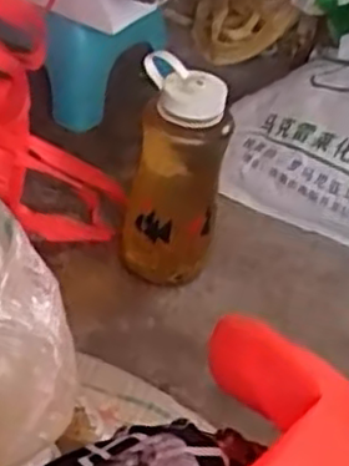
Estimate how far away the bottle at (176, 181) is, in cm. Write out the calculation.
Opposite edges: (179, 60), (151, 283)
Physical span ≈ 24.7 cm
Span in pixels = sqrt((179 - 151)^2 + (283 - 60)^2) = 225 px
Focal length ≈ 860 px
Distance from the camera = focal length * physical span / span in pixels = 860 * 24.7 / 225 = 94.4 cm
